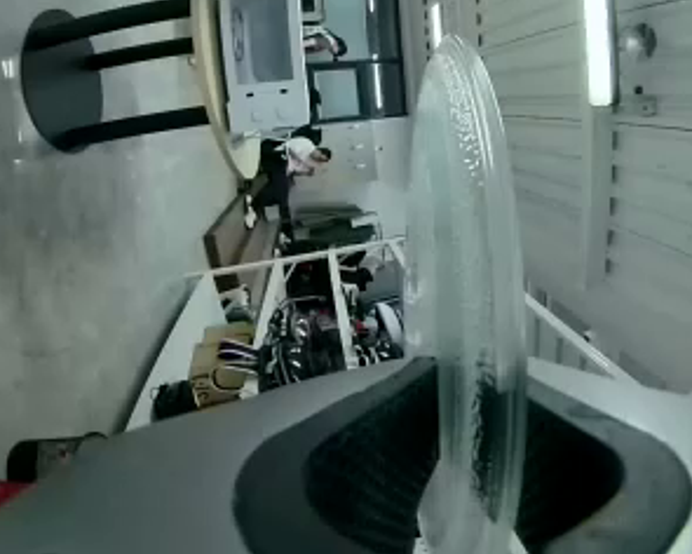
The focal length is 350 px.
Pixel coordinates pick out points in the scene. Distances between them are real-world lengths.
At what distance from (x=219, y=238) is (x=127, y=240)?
1554 millimetres

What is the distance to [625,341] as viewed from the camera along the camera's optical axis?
2.34 metres

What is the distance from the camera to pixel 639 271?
2.14 metres

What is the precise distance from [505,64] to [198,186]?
138.62 inches

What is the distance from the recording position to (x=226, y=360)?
5.768 feet

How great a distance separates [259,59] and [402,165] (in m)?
5.26

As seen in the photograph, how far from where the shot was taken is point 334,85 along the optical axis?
6.00 metres

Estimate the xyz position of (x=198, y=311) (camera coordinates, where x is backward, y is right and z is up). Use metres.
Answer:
(-2.581, -1.032, -0.257)

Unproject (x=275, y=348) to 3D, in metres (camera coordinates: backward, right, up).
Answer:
(-1.810, -0.342, -0.348)

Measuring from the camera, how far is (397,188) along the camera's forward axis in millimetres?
6213

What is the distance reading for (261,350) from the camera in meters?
1.80

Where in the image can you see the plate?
(467, 245)

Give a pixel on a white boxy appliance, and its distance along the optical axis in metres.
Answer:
[256,34], 1.086 metres

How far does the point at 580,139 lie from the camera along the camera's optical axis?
2379 mm

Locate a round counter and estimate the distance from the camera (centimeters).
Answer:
(207, 45), 98.7 centimeters

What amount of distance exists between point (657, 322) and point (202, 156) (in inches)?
177.15

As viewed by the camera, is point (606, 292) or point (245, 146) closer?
point (245, 146)

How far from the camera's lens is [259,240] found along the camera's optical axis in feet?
16.09

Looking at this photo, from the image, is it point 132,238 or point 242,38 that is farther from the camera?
point 132,238

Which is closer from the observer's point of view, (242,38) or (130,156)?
(242,38)
